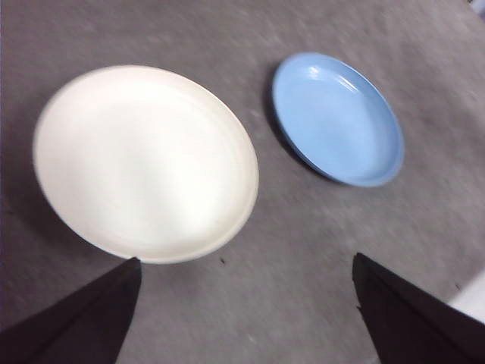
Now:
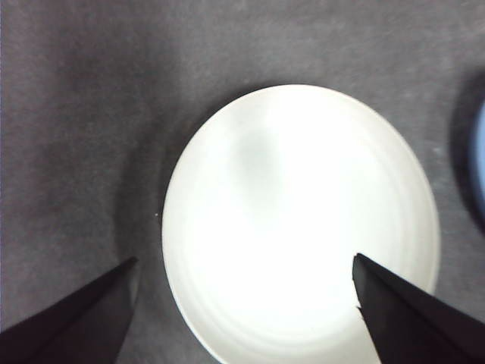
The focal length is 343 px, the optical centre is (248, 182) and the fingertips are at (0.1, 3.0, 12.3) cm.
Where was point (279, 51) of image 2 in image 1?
[123, 56]
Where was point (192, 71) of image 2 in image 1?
[54, 69]
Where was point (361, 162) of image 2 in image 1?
[197, 120]
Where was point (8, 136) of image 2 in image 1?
out of view
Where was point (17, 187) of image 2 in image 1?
out of view
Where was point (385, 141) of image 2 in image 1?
[210, 104]
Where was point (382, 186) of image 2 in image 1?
[214, 134]
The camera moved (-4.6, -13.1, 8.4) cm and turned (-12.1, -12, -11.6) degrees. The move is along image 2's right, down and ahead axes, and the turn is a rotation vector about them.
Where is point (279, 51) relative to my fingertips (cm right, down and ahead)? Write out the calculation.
In image 1: (123, 56)
Lens distortion: small
Without the rotation = (123, 56) rotated by (12.1, 12, 11.6) degrees = (227, -43)
Shift in y = -43 - 51 = -94 px
Pixels from centre = -43 - 182 = -225 px
Depth = (focal length * move down - pixels from centre * move ahead) / shift = (343 * (-13.1) - (-225) * 8.4) / (-94) = (-4493.3 - (-1890)) / (-94) = -2603.3 / (-94) = 27.7 cm
Right of the camera = (x - centre x) * depth / focal length = (279 - 248) * 27.7 / 343 = 2.5 cm
Down from the camera = (y - centre y) * depth / focal length = (51 - 182) * 27.7 / 343 = -10.6 cm
Offset = (right, down, depth) - fingertips = (2.5, -10.6, 27.7) - (0.1, 3.0, 12.3) = (2.4, -13.6, 15.4) cm
Between the fingers? no
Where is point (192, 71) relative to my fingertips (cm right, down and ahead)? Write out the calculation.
In image 1: (54, 69)
Lens distortion: small
Without the rotation = (54, 69) rotated by (12.1, 12, 11.6) degrees = (158, -36)
Shift in y = -36 - 71 = -107 px
Pixels from centre = -36 - 182 = -218 px
Depth = (focal length * move down - pixels from centre * move ahead) / shift = (343 * (-13.1) - (-218) * 8.4) / (-107) = (-4493.3 - (-1831.2)) / (-107) = -2662.1 / (-107) = 24.9 cm
Right of the camera = (x - centre x) * depth / focal length = (192 - 248) * 24.9 / 343 = -4.1 cm
Down from the camera = (y - centre y) * depth / focal length = (71 - 182) * 24.9 / 343 = -8.1 cm
Offset = (right, down, depth) - fingertips = (-4.1, -8.1, 24.9) - (0.1, 3.0, 12.3) = (-4.2, -11.1, 12.6) cm
Between the fingers? no
